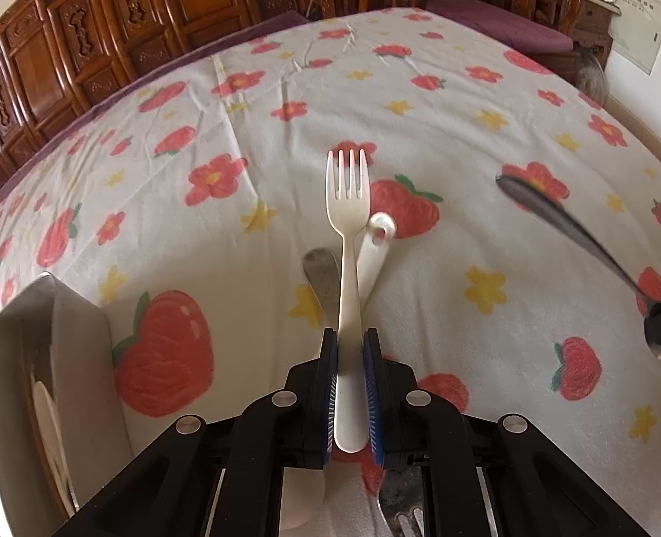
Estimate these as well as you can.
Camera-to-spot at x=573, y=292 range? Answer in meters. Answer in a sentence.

That's 0.141m.

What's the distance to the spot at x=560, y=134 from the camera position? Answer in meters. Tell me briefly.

Roughly 0.209m.

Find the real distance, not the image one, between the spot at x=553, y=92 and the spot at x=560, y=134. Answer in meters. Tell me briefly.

Just about 0.098m.

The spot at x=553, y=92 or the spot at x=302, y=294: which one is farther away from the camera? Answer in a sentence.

The spot at x=553, y=92 is farther.

